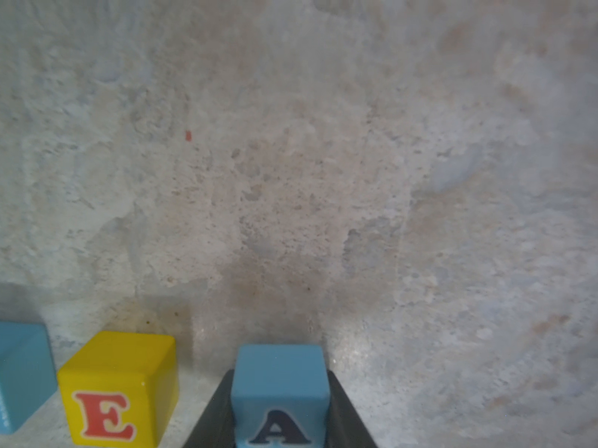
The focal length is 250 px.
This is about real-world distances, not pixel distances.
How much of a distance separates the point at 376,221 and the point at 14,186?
4.36 inches

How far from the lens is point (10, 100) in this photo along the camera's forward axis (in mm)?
65

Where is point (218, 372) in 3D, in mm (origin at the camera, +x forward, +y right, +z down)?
(89, -30, 52)

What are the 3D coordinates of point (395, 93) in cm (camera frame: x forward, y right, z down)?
(7.1, 2.5, -3.3)

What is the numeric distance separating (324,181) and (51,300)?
0.10m

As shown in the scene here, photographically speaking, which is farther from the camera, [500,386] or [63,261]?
[500,386]

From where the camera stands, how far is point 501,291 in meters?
0.09

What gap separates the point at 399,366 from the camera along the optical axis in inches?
3.63

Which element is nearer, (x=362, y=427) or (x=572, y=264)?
(x=362, y=427)

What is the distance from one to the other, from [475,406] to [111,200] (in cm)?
14.6

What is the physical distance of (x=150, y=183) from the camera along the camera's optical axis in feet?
0.24

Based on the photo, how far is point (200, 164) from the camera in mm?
72

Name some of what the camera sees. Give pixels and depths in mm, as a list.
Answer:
- block (280, 384): 69 mm

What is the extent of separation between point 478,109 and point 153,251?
10.3cm

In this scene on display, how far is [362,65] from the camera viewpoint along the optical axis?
69mm

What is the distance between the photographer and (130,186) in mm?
72

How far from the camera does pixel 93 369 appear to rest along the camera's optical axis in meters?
0.07
